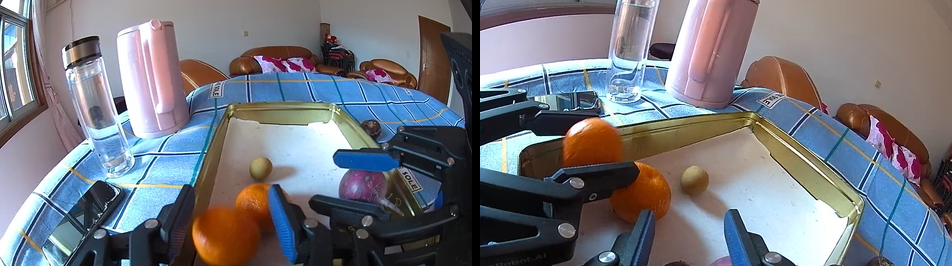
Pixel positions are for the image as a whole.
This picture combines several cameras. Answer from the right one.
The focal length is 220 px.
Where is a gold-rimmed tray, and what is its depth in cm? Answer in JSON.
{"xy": [807, 159], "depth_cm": 24.8}
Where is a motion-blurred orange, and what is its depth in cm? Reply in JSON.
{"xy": [592, 143], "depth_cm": 11.9}
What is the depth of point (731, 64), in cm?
36.4
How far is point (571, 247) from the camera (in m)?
0.071
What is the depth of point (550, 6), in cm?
91.4
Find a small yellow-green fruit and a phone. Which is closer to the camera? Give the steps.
Small yellow-green fruit: pixel (694, 179), depth ≈ 19.7 cm
Phone: pixel (567, 100), depth ≈ 28.9 cm
Depths: 19.7 < 28.9
Closer: small yellow-green fruit
